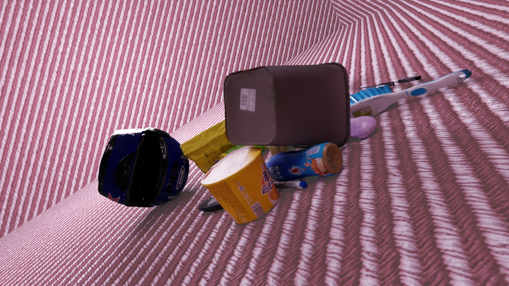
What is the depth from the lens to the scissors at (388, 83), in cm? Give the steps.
Edge pixels: (357, 89), (421, 76)
Physical size across the view ≈ 17.1 cm
Size in the image = √((421 - 357)² + (89 - 76)²) = 65 px
Focal length ≈ 360 px
Distance from the camera = focal length × physical size / size in the image = 360 × 17.1 / 65 = 94.7 cm
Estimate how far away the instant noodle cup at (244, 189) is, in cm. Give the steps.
Edge pixels: (222, 158), (269, 210)
Physical size across the view ≈ 14.4 cm
Size in the image = √((269 - 222)² + (210 - 158)²) = 70 px
Distance from the camera = focal length × physical size / size in the image = 360 × 14.4 / 70 = 74.1 cm
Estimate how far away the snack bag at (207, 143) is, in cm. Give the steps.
Edge pixels: (180, 148), (225, 121)
Physical size across the view ≈ 15.9 cm
Size in the image = √((225 - 180)² + (148 - 121)²) = 52 px
Distance from the camera = focal length × physical size / size in the image = 360 × 15.9 / 52 = 110.1 cm
